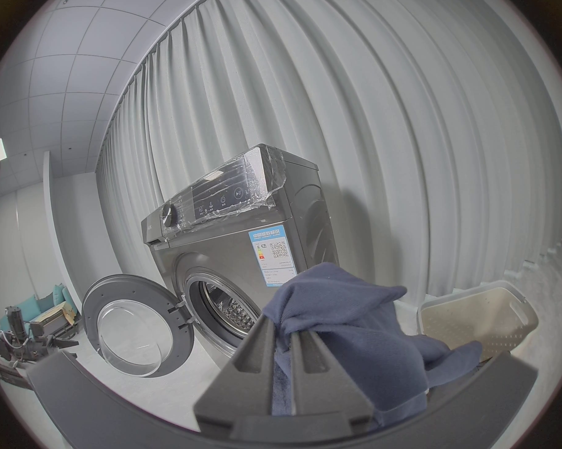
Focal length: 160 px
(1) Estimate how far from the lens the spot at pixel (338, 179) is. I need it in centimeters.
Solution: Approx. 73.5 cm
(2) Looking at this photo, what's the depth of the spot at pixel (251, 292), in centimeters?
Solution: Approx. 32.0 cm
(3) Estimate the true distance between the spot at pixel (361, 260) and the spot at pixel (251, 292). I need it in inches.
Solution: Approx. 25.3 in
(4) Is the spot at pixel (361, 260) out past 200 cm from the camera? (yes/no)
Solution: No
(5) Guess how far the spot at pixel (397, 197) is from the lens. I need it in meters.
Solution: Approx. 0.636 m
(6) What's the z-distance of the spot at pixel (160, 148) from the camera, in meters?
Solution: Approx. 1.050 m
